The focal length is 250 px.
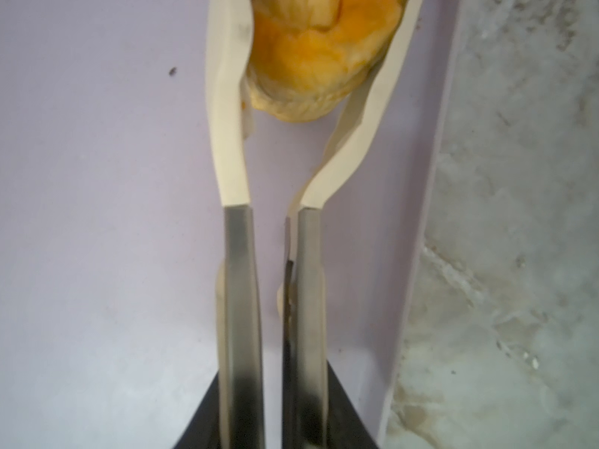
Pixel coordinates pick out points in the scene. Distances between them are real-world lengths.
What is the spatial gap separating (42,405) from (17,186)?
0.10m

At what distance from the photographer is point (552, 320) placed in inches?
5.34

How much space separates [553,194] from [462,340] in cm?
8.0

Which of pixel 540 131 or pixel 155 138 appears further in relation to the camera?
pixel 540 131

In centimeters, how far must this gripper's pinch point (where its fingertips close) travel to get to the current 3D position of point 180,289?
5.5

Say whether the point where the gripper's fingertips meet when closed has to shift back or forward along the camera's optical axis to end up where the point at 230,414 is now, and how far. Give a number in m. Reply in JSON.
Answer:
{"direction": "back", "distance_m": 0.041}

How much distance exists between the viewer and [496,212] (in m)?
0.13

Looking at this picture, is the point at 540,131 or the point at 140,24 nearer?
the point at 140,24

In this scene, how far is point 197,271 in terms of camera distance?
0.379ft

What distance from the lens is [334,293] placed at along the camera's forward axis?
4.82 inches

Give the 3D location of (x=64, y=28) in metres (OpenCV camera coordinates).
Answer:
(-0.111, -0.087, 0.108)

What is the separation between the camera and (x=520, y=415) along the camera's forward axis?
0.444 feet

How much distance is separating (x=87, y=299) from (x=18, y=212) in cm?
5.1

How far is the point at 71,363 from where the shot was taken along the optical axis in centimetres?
11.1

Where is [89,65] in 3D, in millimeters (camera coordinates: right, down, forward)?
(-99, -71, 109)

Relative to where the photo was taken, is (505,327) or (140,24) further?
(505,327)

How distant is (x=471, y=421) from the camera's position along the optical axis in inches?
5.25

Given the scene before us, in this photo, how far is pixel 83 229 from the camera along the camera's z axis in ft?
0.36

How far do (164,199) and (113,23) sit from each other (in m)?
0.08

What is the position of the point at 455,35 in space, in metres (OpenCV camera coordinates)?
(0.074, -0.085, 0.128)

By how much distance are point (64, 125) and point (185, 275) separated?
0.09 m

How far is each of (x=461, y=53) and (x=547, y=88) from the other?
44mm

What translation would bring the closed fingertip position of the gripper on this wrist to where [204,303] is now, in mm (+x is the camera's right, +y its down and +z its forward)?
(-35, -15, 22)

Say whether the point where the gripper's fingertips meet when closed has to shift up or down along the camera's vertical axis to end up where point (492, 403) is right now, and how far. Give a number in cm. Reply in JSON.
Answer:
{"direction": "down", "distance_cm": 3.3}

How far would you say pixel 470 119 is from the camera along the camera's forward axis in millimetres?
130
